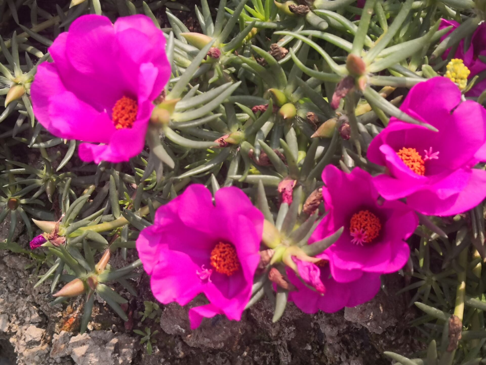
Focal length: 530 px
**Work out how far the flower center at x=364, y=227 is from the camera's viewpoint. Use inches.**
6.7

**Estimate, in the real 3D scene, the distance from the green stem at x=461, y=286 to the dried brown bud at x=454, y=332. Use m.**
0.027

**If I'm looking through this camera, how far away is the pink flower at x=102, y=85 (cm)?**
16.5

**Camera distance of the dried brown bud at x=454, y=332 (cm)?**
18.7

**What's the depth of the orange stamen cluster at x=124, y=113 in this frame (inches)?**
6.5

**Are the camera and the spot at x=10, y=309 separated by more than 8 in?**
Yes.

